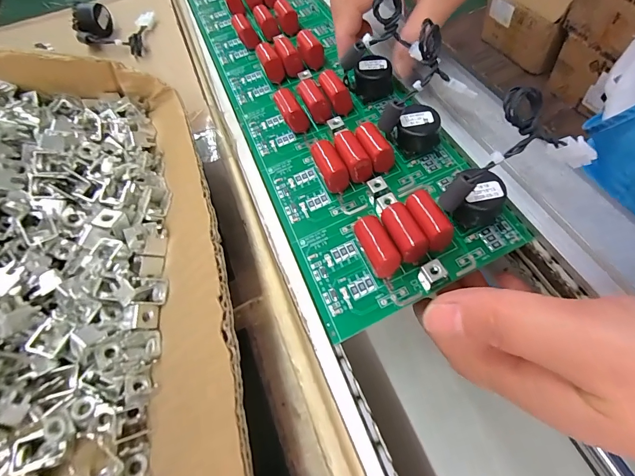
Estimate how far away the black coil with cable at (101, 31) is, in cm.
32.2
